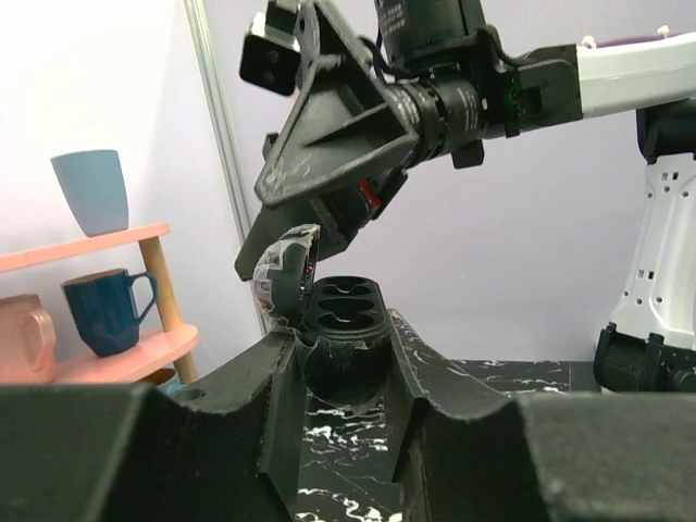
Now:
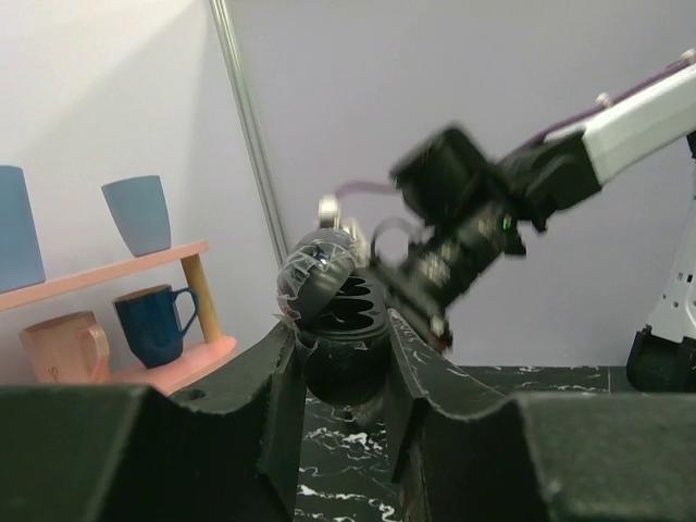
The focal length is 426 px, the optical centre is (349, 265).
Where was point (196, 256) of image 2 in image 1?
[155, 238]
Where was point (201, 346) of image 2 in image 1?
[159, 335]
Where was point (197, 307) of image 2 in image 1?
[155, 293]
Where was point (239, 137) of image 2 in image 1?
[206, 116]
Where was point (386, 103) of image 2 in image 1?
hidden
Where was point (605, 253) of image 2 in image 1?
[570, 251]
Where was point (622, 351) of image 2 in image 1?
[580, 346]
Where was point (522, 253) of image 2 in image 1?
moved
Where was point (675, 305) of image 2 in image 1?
[639, 302]
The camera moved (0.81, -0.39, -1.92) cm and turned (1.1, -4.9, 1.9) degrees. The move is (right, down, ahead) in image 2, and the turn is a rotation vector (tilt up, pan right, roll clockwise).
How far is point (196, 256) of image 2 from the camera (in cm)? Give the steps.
Match in image 1: (155, 238)
Lens distortion: small
With the camera's turn undone = (155, 238) rotated by (-1.1, 4.9, -1.9) degrees = (197, 253)
Shift in y = 253 - 256 = -3 px, too small to triangulate
Depth by eye ~ 66.3 cm
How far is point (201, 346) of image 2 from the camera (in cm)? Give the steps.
Match in image 1: (159, 335)
Lens distortion: small
With the camera's turn undone = (159, 335) rotated by (-1.1, 4.9, -1.9) degrees = (203, 346)
Shift in x = 203 - 201 = 2 px, too small to triangulate
Depth by eye ~ 68.9 cm
